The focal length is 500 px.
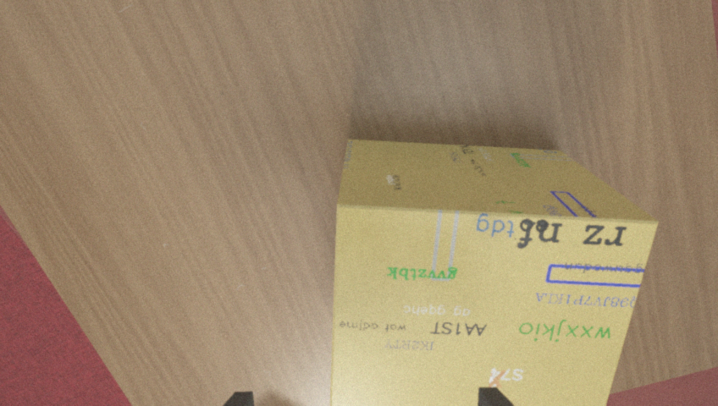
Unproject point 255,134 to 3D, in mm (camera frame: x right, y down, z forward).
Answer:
(-51, -34, 246)

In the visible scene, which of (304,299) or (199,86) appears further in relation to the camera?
(304,299)

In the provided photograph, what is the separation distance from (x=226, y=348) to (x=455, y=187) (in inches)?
7.10

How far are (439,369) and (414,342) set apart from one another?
1.5 centimetres

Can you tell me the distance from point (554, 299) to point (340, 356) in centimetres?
7.8

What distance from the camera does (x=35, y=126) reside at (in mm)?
246

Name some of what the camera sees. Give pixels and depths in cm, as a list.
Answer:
- box [480, 277]: 16.9 cm

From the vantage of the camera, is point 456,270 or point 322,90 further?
point 322,90

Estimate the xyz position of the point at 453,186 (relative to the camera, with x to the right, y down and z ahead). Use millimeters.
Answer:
(35, -6, 184)

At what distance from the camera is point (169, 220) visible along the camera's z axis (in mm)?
263

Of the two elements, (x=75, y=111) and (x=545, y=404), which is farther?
(x=75, y=111)

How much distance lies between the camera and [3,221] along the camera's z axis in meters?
1.231

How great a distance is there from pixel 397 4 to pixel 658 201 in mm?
164

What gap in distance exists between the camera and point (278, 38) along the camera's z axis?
22.9 centimetres

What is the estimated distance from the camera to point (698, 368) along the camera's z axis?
0.290 meters

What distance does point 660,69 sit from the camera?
0.758ft

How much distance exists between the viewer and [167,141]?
248 mm

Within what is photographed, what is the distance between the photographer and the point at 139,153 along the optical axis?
25.0 cm
